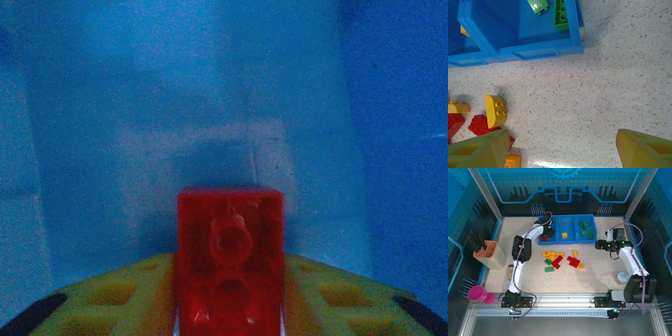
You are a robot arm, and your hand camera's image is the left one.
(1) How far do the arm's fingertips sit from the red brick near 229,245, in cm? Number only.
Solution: 1.5
